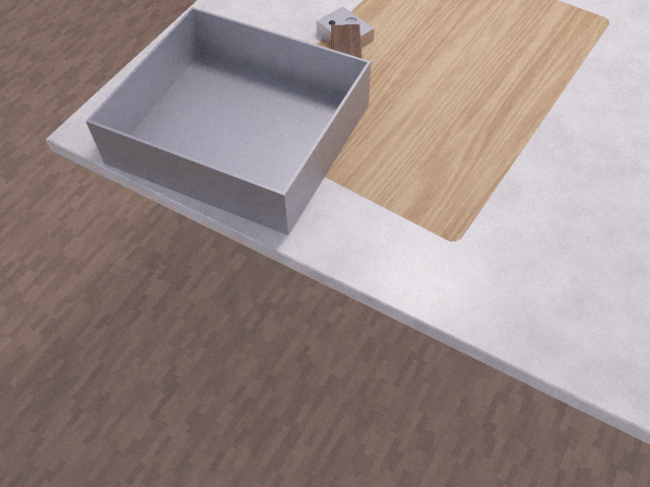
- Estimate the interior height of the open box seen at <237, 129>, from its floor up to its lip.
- 88 mm.
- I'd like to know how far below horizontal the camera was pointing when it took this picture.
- 56 deg.
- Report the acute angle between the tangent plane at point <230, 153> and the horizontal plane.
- 0 deg.
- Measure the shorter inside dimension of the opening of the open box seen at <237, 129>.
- 277 mm.
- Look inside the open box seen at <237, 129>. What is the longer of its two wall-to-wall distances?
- 312 mm.
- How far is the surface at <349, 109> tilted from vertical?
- 0 deg.
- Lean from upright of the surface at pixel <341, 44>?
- 90 deg.
